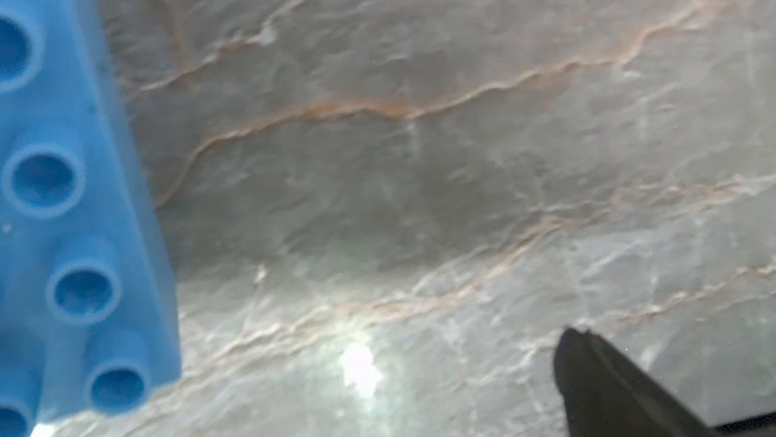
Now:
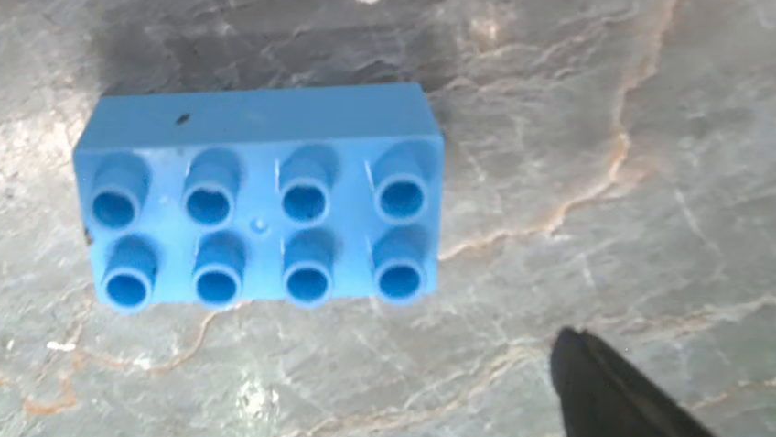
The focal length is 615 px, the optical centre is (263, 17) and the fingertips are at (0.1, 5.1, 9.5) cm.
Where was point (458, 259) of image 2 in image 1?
[521, 90]
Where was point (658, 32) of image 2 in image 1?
out of view
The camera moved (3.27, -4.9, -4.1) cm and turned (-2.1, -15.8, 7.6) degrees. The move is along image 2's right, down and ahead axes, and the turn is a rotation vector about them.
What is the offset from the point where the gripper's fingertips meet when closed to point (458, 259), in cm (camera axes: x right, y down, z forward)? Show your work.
Same point in image 1: (521, 90)
Lens distortion: small
Without the rotation = (521, 90) rotated by (2.1, 15.8, -7.6) degrees = (759, 25)
Parallax in x = 759 - 458 = 301 px
Pixels from centre = 759 - 263 = 496 px
Depth = (focal length × move right - pixels from centre × move ahead) / parallax = (615 × 3.27 - 496 × (-4.1)) / 301 = (2011.05 - (-2033.6)) / 301 = 4044.65 / 301 = 13.4 cm
Right of the camera ≈ 4.2 cm
Down from the camera ≈ 4.9 cm
From the fingertips = (right, down, depth) - fingertips = (4.2, 4.9, 13.4) - (0.1, 5.1, 9.5) = (4.1, -0.2, 3.9) cm
Is that point where the fingertips would close? no
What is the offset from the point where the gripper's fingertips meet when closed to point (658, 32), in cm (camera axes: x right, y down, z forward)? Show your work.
Same point in image 1: out of view, so can't triangulate
Depth ≈ 11.6 cm
Right of the camera = (x - centre x) × depth / focal length = (658 - 263) × 11.6 / 615 = 7.5 cm
Down from the camera = (y - centre y) × depth / focal length = (32 - 17) × 11.6 / 615 = 0.3 cm
From the fingertips = (right, down, depth) - fingertips = (7.5, 0.3, 11.6) - (0.1, 5.1, 9.5) = (7.4, -4.8, 2.1) cm
Is that point where the fingertips would close? no
